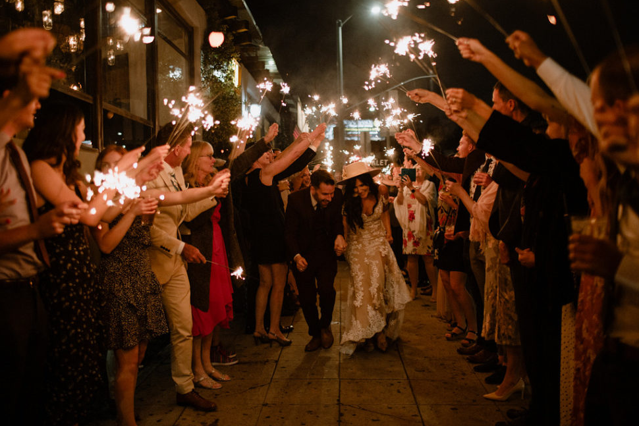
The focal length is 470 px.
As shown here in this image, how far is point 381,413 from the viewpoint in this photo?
4.19 metres

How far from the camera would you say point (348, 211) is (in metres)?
6.43

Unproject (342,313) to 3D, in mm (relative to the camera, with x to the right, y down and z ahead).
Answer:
(387, 1715, 7904)

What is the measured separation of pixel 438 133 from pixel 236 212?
21754 mm

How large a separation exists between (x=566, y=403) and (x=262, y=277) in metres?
4.21

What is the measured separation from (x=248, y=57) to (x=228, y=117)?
7825mm

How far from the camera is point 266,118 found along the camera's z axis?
90.1 feet

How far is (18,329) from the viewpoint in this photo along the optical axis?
7.83 ft

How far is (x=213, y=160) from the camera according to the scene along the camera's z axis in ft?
16.9

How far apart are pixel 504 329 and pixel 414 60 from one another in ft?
8.70

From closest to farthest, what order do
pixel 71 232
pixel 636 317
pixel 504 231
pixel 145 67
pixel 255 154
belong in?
pixel 636 317
pixel 71 232
pixel 504 231
pixel 255 154
pixel 145 67

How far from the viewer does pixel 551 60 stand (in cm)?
240

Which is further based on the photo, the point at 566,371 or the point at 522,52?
the point at 566,371

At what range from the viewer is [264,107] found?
1030 inches

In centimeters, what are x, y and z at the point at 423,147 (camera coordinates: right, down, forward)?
(117, -73, 523)

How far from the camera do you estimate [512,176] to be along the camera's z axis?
3.88m

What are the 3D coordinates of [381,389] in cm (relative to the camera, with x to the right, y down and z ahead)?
(64, 182, 479)

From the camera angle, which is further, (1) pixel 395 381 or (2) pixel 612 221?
(1) pixel 395 381

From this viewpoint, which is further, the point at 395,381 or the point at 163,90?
the point at 163,90

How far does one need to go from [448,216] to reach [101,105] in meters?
4.93

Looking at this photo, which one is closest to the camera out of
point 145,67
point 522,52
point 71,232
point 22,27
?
point 522,52

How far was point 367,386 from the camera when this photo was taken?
4.88 metres

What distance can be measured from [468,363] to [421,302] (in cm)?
326
